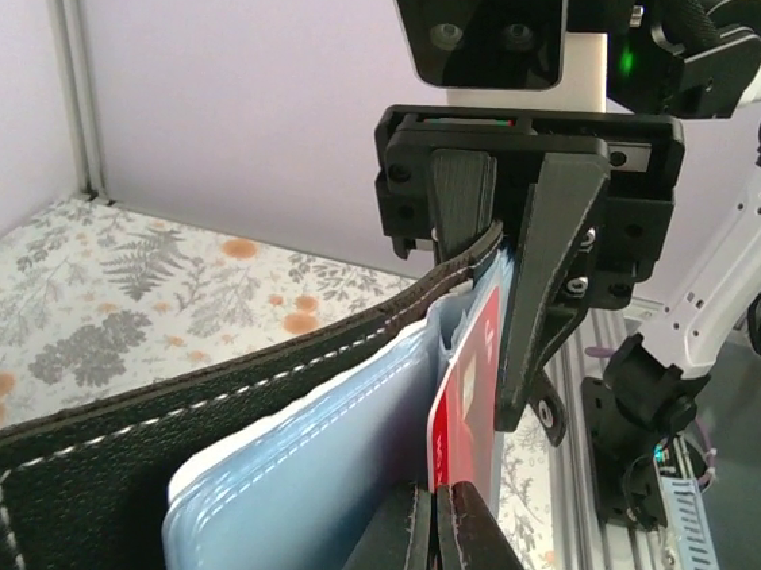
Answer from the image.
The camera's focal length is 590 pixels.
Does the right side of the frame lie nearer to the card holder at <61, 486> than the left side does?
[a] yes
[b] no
b
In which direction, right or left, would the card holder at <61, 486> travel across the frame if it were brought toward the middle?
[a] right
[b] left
a
